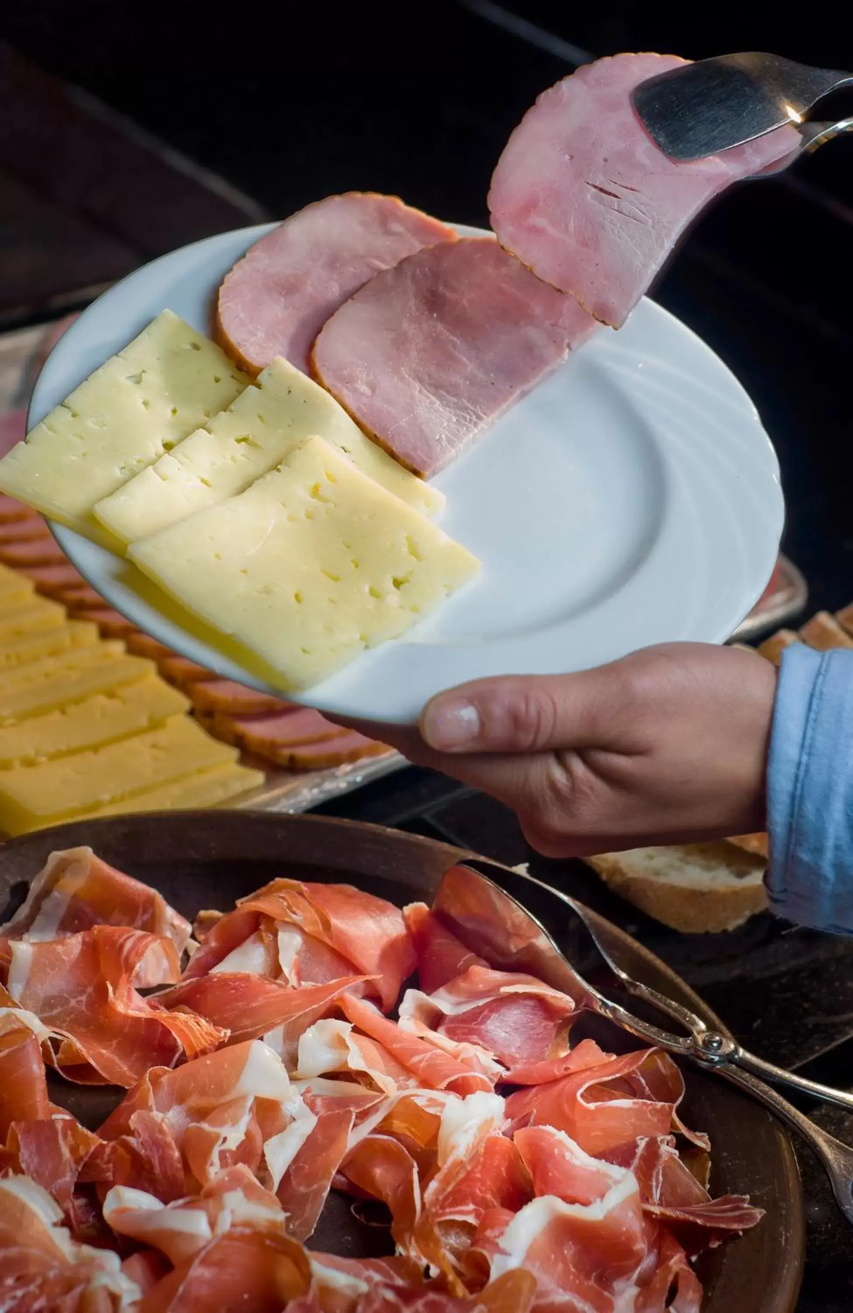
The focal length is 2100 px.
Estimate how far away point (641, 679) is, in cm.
59.7
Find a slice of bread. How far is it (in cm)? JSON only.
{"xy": [689, 884], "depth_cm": 76.4}
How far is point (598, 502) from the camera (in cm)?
66.0
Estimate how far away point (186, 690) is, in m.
0.870
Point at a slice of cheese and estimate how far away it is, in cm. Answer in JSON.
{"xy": [307, 563], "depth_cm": 62.0}
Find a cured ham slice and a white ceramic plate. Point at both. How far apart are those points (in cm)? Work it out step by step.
Cured ham slice: at (606, 185), depth ~ 65.1 cm
White ceramic plate: at (528, 499), depth ~ 66.0 cm
Offset across the image ~ 9.9 cm
Depth offset = 66.0 - 65.1 = 0.9 cm
Distance = sqrt(offset across the image**2 + depth offset**2) = sqrt(9.9**2 + 0.9**2) = 9.9 cm
